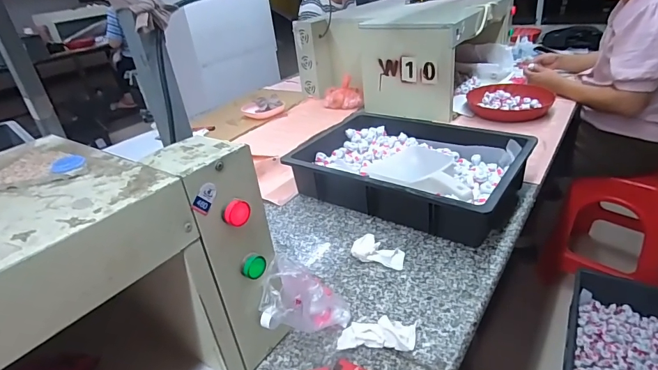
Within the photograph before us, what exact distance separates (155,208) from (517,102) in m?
1.253

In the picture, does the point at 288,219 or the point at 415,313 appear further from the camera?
the point at 288,219

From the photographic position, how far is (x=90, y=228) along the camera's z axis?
0.327m

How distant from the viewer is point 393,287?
62.5 centimetres

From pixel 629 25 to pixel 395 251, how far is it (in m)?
1.139

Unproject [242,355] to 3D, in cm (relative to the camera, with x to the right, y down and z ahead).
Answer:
(-10.5, 20.8, 49.5)

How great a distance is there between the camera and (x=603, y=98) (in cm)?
125.1

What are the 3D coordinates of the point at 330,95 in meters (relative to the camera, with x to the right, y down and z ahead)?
(0.008, -0.356, 1.561)

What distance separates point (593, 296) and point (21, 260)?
1692mm

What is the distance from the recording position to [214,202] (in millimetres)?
415

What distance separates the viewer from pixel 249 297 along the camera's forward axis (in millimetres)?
479

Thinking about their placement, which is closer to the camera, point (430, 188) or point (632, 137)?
point (430, 188)

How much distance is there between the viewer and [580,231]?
199.9 centimetres

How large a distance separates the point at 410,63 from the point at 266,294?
1.004 m

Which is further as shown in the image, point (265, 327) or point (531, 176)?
point (531, 176)

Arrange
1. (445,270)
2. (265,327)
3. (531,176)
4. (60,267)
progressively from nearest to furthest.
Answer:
(60,267)
(265,327)
(445,270)
(531,176)

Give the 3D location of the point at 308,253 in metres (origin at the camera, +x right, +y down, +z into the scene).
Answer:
(-0.037, 0.125, 0.732)

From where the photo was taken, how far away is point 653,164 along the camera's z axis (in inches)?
52.79

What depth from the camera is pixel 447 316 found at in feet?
1.839

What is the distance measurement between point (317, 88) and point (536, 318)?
126.7 cm

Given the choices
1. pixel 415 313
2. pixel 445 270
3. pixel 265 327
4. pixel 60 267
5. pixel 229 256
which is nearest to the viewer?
pixel 60 267

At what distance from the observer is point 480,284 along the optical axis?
1.982 ft

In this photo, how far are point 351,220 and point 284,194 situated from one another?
20.0cm
